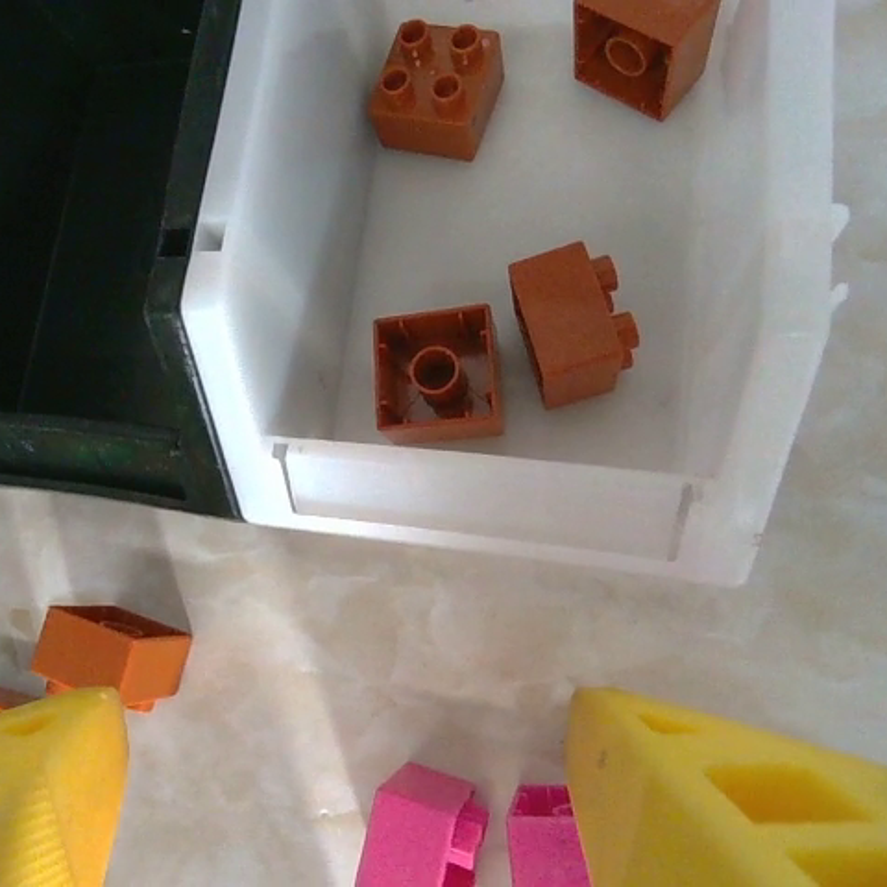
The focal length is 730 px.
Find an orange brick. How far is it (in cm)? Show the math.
Location: (438, 87)
Edges: (383, 70), (492, 106)
Size in pixels = √((492 - 383)² + (106 - 70)²) = 115 px
True size ≈ 3.4 cm
Depth = focal length · true size / size in pixels = 730 · 3.4 / 115 = 21.6 cm
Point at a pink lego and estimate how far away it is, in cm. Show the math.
Location: (425, 830)
Edges: (370, 821), (478, 845)
Size in pixels = √((478 - 370)² + (845 - 821)²) = 111 px
True size ≈ 2.6 cm
Depth = focal length · true size / size in pixels = 730 · 2.6 / 111 = 17.1 cm
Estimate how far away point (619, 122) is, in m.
0.215
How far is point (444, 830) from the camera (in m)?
0.163
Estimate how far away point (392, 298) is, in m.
0.225
